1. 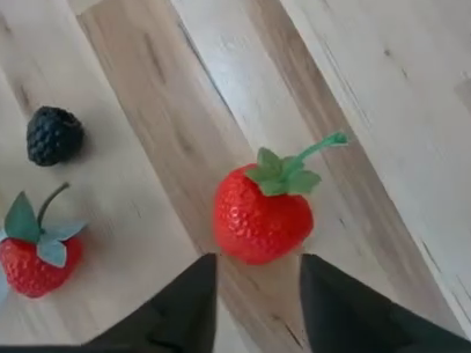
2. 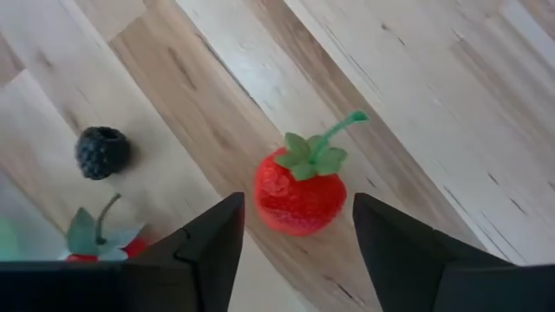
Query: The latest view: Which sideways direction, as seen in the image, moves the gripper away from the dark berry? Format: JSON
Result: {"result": "right"}
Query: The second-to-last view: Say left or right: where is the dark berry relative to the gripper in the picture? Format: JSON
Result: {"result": "left"}
